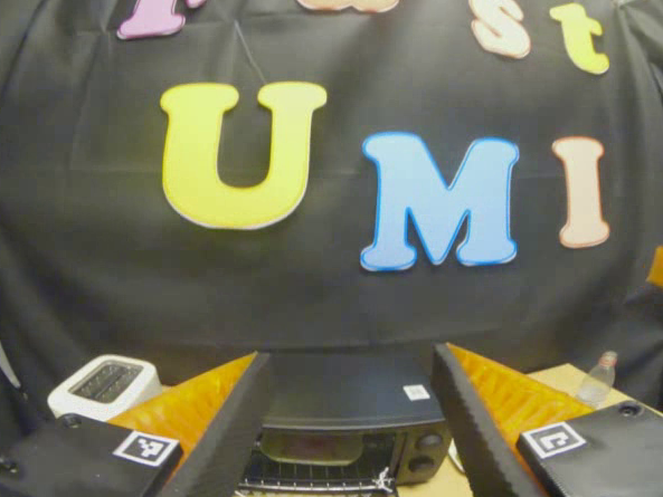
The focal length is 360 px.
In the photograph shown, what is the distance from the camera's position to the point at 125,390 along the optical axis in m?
0.473

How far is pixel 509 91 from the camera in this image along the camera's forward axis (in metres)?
0.690

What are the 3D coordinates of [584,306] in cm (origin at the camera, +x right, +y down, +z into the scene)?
(67.1, 21.0, 78.1)

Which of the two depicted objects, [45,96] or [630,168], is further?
[630,168]

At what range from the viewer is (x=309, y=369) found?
1.839 feet

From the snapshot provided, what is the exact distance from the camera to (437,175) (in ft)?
2.298

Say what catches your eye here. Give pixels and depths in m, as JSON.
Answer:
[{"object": "black electric oven", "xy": [352, 411], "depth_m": 0.436}, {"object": "white toaster", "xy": [104, 385], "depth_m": 0.470}, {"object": "bottle", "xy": [596, 378], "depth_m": 0.450}]

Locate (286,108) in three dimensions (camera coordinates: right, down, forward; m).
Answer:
(-0.092, -0.315, 0.662)

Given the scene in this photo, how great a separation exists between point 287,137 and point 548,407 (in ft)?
2.209

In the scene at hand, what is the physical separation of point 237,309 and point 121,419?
25.06 inches

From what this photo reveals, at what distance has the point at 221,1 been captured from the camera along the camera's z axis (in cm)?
61.9

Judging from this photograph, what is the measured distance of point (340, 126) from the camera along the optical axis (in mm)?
680

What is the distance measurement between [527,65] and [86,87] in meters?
1.077

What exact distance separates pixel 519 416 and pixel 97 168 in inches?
31.85

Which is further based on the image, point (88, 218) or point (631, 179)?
point (631, 179)

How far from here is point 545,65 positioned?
68.6 cm

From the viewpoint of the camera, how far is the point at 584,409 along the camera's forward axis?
0.270ft
